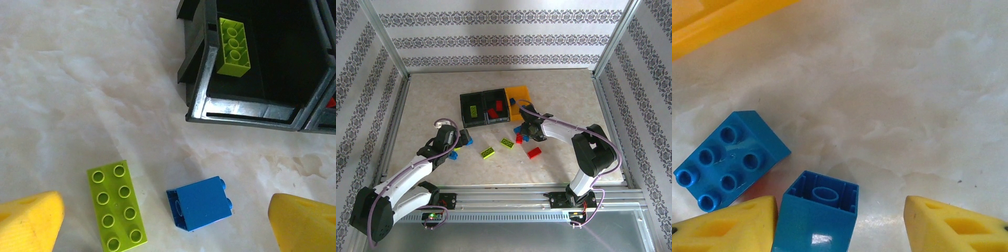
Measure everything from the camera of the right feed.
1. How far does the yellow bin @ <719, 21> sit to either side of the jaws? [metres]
Left: 0.063 metres.
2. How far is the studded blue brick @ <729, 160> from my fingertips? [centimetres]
~5.7 centimetres.
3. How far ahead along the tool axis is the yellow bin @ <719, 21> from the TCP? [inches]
~2.0 inches.
